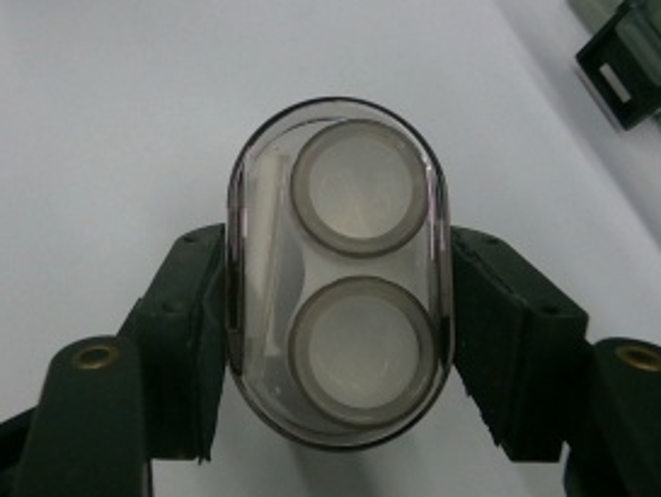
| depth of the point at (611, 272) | 14.5 centimeters |
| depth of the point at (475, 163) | 15.3 centimeters |
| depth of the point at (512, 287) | 7.7 centimeters |
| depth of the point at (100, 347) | 6.6 centimeters |
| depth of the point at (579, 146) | 15.6 centimeters |
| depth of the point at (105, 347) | 6.5 centimeters |
